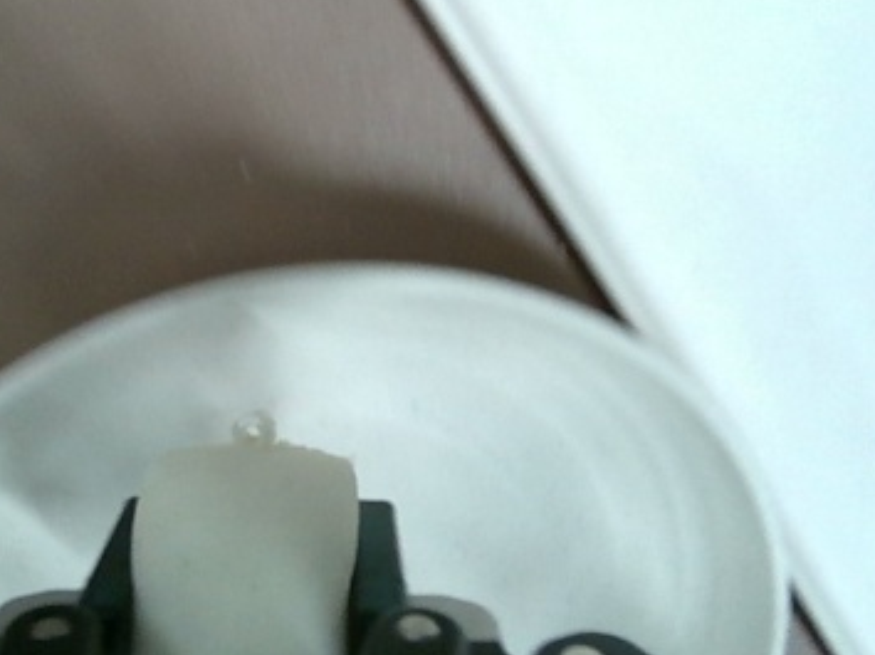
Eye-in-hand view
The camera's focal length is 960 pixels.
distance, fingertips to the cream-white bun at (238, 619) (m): 0.044
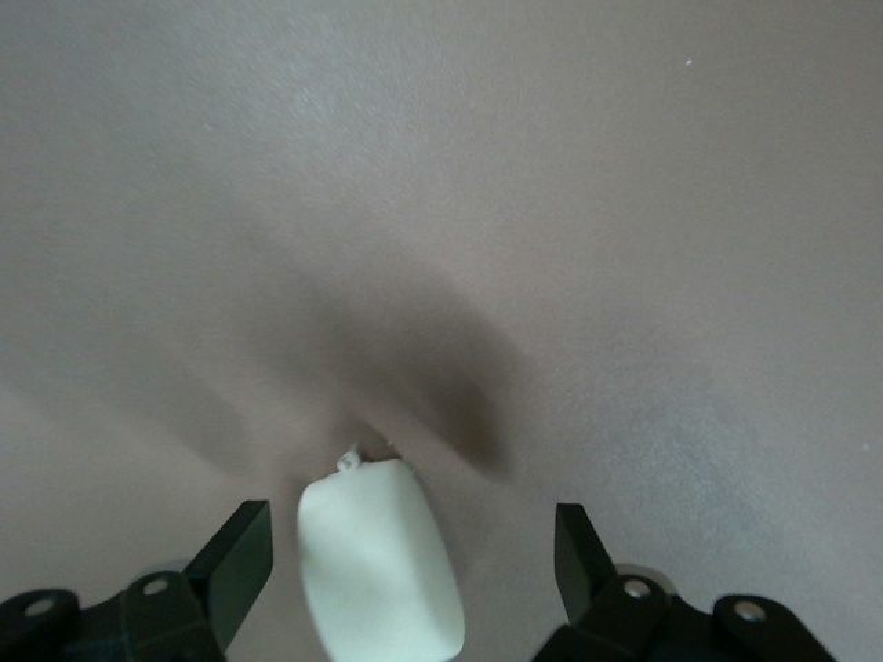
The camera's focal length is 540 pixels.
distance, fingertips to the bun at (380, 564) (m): 0.020
